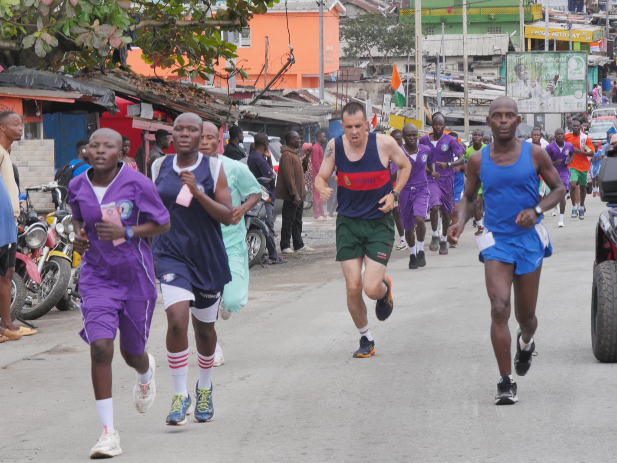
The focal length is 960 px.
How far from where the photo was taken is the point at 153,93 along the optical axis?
51.7 ft

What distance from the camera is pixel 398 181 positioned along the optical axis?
8145 mm

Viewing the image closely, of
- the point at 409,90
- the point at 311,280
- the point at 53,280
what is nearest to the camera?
the point at 53,280

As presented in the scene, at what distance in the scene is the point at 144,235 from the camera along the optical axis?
5363 mm

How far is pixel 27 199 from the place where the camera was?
11.1 meters

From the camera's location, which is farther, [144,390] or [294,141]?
[294,141]

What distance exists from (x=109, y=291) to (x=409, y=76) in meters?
47.1

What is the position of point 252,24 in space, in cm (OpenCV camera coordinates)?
(-296, -1102, 5117)

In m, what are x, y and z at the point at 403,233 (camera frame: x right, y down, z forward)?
(1.72, 0.04, 17.48)

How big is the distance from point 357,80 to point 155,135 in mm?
41446

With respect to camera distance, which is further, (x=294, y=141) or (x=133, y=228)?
(x=294, y=141)

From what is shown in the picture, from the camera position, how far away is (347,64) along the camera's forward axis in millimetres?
66077

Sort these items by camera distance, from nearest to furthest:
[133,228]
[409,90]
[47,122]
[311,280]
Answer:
1. [133,228]
2. [311,280]
3. [47,122]
4. [409,90]

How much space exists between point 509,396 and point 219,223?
2104 mm

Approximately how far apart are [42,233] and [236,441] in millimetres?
5443

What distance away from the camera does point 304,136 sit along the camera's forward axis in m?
32.3

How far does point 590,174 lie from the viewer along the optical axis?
96.0 feet

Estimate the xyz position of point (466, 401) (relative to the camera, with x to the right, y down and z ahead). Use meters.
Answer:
(1.01, 1.09, 6.18)

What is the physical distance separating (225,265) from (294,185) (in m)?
9.78

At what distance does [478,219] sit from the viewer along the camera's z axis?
66.6ft

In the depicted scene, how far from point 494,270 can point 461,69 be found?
69.6 meters

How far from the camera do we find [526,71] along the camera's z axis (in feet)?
163
